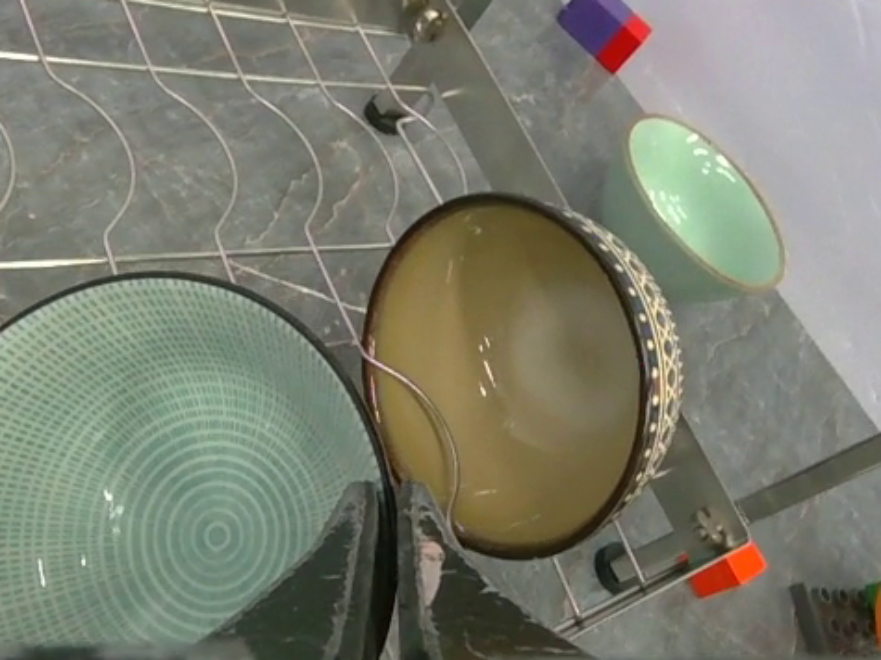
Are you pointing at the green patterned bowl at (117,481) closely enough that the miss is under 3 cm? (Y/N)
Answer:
N
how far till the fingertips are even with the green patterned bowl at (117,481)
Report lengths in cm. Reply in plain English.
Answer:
1.6 cm in the pointing direction.
